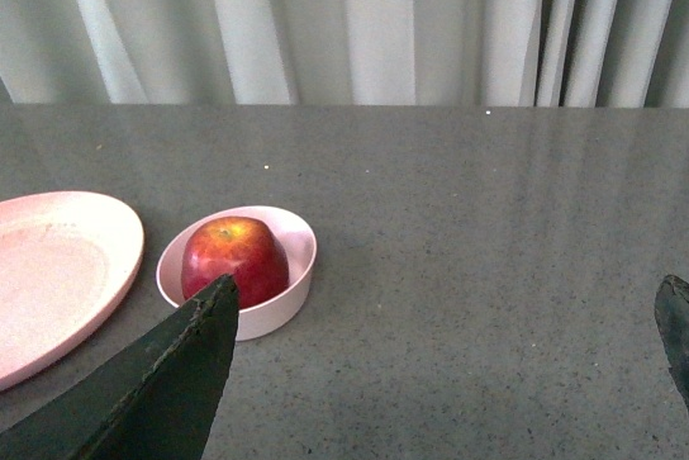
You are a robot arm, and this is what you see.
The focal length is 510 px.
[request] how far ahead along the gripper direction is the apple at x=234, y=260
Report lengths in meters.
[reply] 0.201 m or so.
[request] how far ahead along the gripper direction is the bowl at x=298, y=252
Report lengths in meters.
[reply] 0.263 m or so.
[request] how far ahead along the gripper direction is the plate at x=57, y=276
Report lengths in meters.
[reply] 0.247 m or so.
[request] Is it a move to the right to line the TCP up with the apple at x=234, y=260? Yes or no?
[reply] no
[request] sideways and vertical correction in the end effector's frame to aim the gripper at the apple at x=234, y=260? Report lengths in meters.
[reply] In gripper coordinates, pointing the fingers straight at the apple at x=234, y=260 calls for a shift of 0.129 m to the left and 0.159 m down.
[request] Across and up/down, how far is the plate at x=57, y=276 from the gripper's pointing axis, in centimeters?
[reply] Shift 30.4 cm to the left and 21.6 cm down.
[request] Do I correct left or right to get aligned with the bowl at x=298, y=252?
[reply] Left, that's it.
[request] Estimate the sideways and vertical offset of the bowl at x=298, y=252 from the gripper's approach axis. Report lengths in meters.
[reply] To center the bowl at x=298, y=252 on the tool axis, the gripper moves 0.100 m to the left and 0.202 m down.
